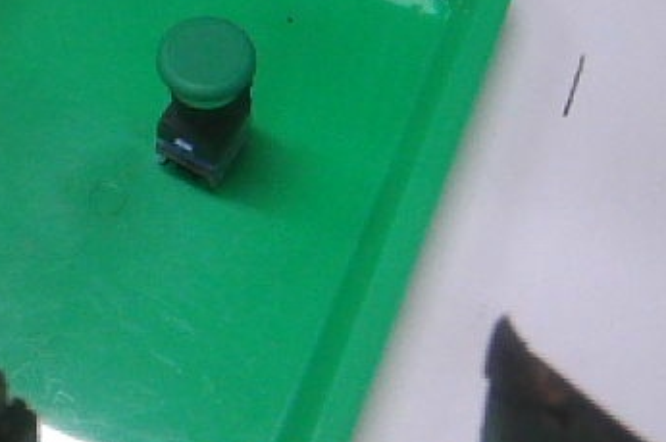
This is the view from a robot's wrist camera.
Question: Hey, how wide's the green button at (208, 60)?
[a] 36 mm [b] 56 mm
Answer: a

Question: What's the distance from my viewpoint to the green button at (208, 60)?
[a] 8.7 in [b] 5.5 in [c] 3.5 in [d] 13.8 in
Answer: d

